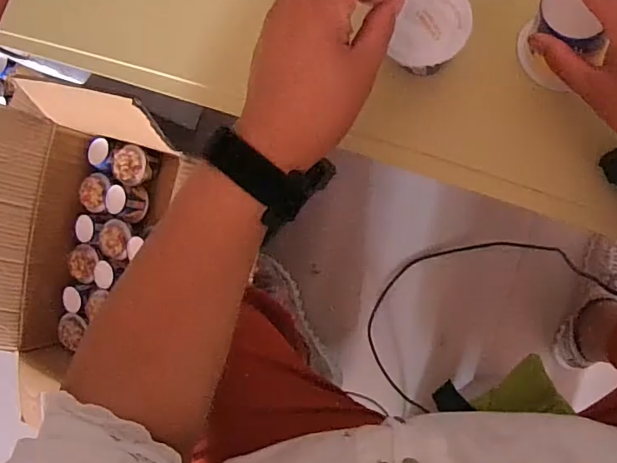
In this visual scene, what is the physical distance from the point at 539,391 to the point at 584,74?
0.34 m

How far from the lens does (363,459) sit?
0.26m

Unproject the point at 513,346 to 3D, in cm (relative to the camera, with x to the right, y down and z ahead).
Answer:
(32.7, 19.1, 77.2)

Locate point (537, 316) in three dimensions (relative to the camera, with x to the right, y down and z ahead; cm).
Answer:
(36.7, 14.3, 76.4)

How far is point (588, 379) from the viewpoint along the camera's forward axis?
73.2 cm

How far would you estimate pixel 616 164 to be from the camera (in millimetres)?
313

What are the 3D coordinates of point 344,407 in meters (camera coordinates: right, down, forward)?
(0.027, 0.158, 0.443)

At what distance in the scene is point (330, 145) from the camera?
29.1 cm

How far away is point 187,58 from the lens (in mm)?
437

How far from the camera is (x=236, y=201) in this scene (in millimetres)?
279

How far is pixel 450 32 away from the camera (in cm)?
32.2

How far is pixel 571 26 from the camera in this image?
280 mm

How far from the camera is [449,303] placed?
31.22 inches
